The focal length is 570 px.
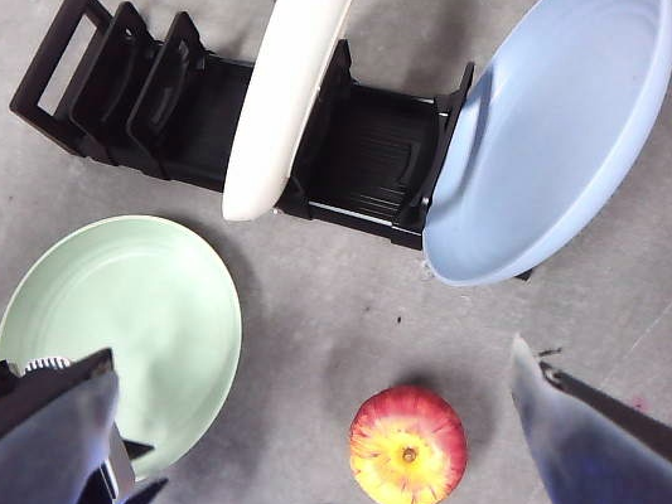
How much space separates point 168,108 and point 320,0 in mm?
215

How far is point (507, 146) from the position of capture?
377 mm

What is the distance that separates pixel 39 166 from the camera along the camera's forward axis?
0.502 m

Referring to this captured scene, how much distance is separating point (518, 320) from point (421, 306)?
65 millimetres

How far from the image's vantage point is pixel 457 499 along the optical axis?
1.207 feet

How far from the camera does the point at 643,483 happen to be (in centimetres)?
6.9

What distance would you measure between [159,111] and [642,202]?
14.23 inches

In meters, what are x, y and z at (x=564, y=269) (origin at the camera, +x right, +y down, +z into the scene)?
(0.156, 0.012, 0.395)

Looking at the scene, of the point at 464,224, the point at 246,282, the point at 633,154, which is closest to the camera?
the point at 633,154

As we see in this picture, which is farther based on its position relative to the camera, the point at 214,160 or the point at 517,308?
the point at 214,160

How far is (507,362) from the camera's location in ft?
1.266

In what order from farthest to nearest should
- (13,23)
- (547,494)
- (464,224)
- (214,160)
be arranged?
(13,23) > (214,160) > (464,224) > (547,494)

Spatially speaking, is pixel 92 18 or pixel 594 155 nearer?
pixel 594 155

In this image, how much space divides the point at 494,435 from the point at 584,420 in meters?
0.023

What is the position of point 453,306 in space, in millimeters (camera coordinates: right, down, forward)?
(82, 39, 402)

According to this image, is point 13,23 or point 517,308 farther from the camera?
point 13,23

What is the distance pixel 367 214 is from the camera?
0.421 metres

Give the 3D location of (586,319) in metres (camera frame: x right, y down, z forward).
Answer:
(0.166, 0.045, 0.383)

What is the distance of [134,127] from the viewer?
0.414m

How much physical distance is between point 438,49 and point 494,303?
210 millimetres

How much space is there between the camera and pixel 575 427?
8.9 cm

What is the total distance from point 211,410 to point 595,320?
0.266 metres

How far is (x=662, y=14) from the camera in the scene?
0.243 meters
